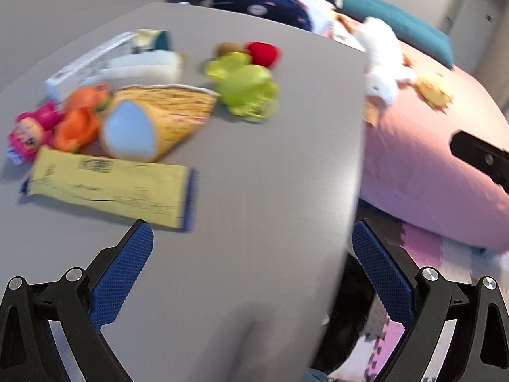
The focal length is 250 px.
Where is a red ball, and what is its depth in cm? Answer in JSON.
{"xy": [263, 54], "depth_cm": 27.6}
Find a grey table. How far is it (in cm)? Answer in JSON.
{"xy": [273, 165], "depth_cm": 19.7}
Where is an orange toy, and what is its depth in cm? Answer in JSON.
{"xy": [81, 117], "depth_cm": 17.2}
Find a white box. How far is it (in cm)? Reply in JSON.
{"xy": [90, 66], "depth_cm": 23.0}
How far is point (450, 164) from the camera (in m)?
0.734
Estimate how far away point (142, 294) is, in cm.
12.0
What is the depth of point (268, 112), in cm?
23.6
